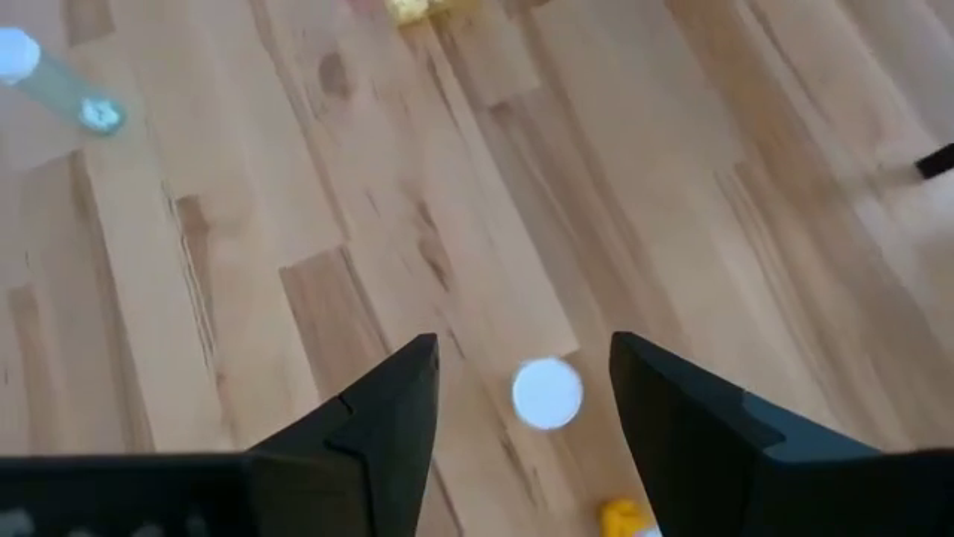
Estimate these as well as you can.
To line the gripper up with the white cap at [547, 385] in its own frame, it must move 1.9 inches down.
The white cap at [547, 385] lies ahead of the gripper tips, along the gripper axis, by 2.3 inches.
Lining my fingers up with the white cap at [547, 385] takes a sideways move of 0.5 inches right.
